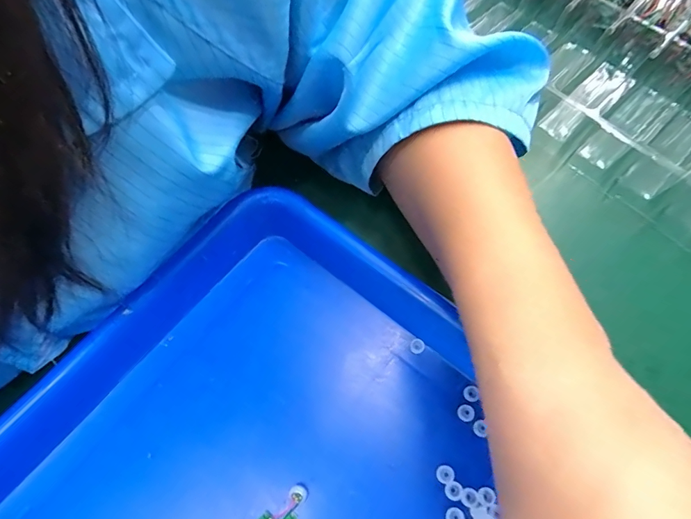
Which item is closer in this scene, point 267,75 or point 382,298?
point 267,75

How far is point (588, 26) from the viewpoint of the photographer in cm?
32.4

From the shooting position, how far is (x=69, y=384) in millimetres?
226

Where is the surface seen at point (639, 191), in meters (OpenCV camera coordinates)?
(0.188, -0.043, 0.260)

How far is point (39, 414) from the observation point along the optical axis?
0.217 metres

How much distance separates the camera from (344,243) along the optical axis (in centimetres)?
22.2

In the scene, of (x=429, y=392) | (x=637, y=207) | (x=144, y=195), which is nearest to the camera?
(x=144, y=195)

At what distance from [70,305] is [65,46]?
11.0 centimetres

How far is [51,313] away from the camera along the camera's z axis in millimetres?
177

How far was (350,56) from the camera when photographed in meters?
0.173

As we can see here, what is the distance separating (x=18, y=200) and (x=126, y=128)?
0.151ft

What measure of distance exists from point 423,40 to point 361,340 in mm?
154

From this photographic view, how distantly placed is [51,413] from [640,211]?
14.66 inches

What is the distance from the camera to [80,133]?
14.0 cm

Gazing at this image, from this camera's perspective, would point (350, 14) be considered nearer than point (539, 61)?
Yes

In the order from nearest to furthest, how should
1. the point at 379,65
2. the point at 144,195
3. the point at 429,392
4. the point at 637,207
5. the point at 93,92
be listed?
1. the point at 93,92
2. the point at 144,195
3. the point at 379,65
4. the point at 429,392
5. the point at 637,207

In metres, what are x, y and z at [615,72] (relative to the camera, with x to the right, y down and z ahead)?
(0.207, -0.144, 0.312)

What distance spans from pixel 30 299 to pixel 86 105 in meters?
0.085

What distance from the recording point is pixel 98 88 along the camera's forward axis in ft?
0.429

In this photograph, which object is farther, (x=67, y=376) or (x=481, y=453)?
(x=67, y=376)

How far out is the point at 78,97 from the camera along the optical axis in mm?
132

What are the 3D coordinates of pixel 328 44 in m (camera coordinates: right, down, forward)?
(-0.007, -0.092, 0.174)

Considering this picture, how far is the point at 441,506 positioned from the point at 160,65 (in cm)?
21.8
